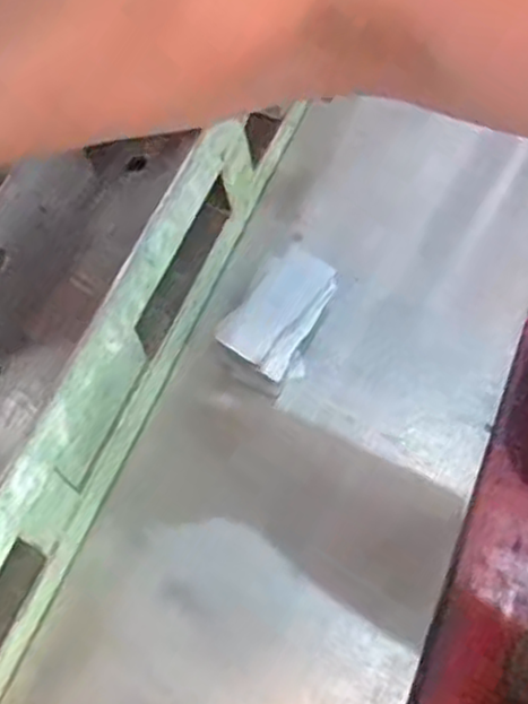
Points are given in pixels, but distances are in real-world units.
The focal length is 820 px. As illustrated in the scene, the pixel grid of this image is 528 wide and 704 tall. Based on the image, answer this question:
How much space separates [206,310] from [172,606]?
0.679 ft

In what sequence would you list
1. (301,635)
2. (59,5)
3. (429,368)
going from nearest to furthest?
(59,5), (301,635), (429,368)

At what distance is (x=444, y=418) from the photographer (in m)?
0.547

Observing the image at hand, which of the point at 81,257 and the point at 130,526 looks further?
the point at 130,526

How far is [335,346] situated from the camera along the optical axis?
0.580 m

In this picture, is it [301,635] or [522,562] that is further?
[522,562]

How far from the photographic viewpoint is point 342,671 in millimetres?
484

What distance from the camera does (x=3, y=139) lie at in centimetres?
28.4

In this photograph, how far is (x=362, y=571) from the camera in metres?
0.507

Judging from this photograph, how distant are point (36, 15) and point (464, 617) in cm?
48.3

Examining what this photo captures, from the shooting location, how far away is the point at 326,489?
536 mm

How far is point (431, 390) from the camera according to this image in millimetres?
558

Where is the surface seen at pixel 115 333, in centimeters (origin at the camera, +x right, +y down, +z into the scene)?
(-8.7, -1.1, 48.3)

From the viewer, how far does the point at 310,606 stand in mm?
501

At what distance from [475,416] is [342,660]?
177 millimetres

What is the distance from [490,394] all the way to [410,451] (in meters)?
0.067

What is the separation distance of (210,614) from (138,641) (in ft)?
0.149

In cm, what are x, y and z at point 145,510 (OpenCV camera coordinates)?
(-7.6, 10.0, 52.8)

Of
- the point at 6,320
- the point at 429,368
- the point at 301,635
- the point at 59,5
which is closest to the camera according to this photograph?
the point at 59,5

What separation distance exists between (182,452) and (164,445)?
0.046ft

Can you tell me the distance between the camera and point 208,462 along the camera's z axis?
0.545 meters

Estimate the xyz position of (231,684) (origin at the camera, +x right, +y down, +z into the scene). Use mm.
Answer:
(-19, 194, 487)

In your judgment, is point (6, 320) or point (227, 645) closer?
point (6, 320)
